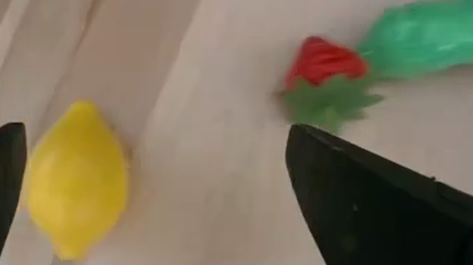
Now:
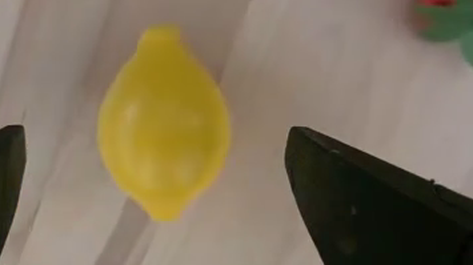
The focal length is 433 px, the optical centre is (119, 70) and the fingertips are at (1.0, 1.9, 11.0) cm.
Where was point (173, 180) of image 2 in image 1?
[76, 223]
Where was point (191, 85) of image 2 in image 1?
[96, 145]
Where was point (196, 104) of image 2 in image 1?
[98, 159]
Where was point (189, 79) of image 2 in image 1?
[96, 140]
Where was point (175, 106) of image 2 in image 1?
[82, 158]
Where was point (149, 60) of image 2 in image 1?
[72, 121]
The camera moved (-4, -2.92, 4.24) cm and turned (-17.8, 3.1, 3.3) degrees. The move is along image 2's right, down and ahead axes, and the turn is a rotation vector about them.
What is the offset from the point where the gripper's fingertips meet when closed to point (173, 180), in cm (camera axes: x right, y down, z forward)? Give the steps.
Same point in image 1: (76, 223)
Lens distortion: small
With the camera's turn undone = (76, 223) rotated by (17.8, -3.1, -3.3) degrees = (60, 86)
Shift in x = 60 - 173 = -113 px
Pixels from centre = 60 - 119 = -59 px
Depth = (focal length * move right - pixels from centre * move ahead) / shift = (433 * (-4) - (-59) * 4.24) / (-113) = (-1732 - (-250.16)) / (-113) = -1481.84 / (-113) = 13.1 cm
Right of the camera = (x - centre x) * depth / focal length = (173 - 119) * 13.1 / 433 = 1.6 cm
Down from the camera = (y - centre y) * depth / focal length = (180 - 70) * 13.1 / 433 = 3.3 cm
Offset = (right, down, depth) - fingertips = (1.6, 3.3, 13.1) - (1.0, 1.9, 11.0) = (0.6, 1.4, 2.1) cm
Would closing now pinch that exact spot? no
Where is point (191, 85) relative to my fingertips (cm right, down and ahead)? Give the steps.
Same point in image 1: (96, 145)
Lens distortion: small
With the camera's turn undone = (96, 145) rotated by (17.8, -3.1, -3.3) degrees = (73, 11)
Shift in x = 73 - 191 = -118 px
Pixels from centre = 73 - 119 = -46 px
Depth = (focal length * move right - pixels from centre * move ahead) / shift = (433 * (-4) - (-46) * 4.24) / (-118) = (-1732 - (-195.04)) / (-118) = -1536.96 / (-118) = 13.0 cm
Right of the camera = (x - centre x) * depth / focal length = (191 - 119) * 13.0 / 433 = 2.2 cm
Down from the camera = (y - centre y) * depth / focal length = (85 - 70) * 13.0 / 433 = 0.5 cm
Offset = (right, down, depth) - fingertips = (2.2, 0.5, 13.0) - (1.0, 1.9, 11.0) = (1.2, -1.4, 2.0) cm
Would closing now pinch that exact spot? no
